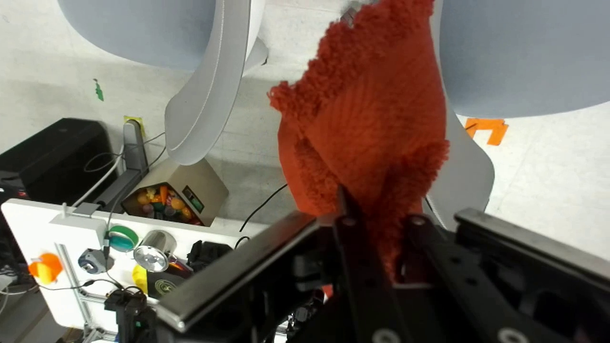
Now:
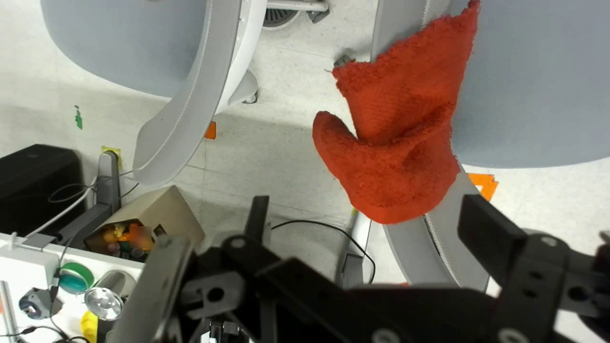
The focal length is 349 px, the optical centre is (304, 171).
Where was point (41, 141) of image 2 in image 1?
[68, 115]
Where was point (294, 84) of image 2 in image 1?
[301, 41]
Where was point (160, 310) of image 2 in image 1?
on the gripper
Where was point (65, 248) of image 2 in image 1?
[110, 214]
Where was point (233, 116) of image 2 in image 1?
[245, 78]
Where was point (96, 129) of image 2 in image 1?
[117, 100]
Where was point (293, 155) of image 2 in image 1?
hidden
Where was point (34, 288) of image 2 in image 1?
[89, 249]
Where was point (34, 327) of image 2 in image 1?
[93, 280]
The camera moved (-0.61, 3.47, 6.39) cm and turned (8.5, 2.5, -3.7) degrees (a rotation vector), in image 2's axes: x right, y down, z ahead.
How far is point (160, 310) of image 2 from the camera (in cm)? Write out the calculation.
In image 1: it moves with the camera, so can't triangulate
Depth by eye ≈ 8.1 cm
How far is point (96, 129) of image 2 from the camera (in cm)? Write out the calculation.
In image 1: (117, 100)
Lens distortion: small
Without the rotation = (117, 100) rotated by (-8.5, -2.5, 3.7) degrees = (105, 139)
Shift in y = 139 - 129 = 10 px
Pixels from centre = 139 - 171 = -32 px
Depth = (focal length × move down - pixels from centre × move ahead) / shift = (349 × 3.47 - (-32) × 6.39) / 10 = (1211.03 - (-204.48)) / 10 = 1415.51 / 10 = 141.6 cm
